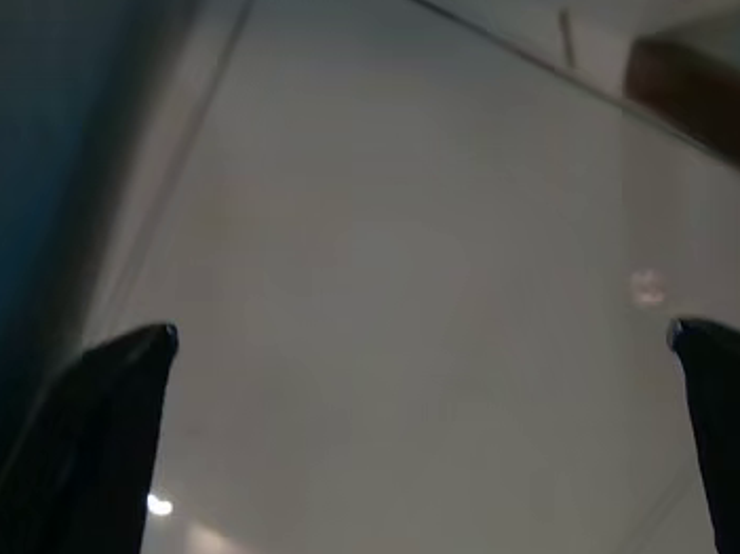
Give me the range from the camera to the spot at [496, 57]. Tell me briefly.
The spot at [496, 57] sits about 62.0 centimetres away.
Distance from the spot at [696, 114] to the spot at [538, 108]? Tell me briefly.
Around 11.3 centimetres.
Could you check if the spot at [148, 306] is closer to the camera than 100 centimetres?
Yes.
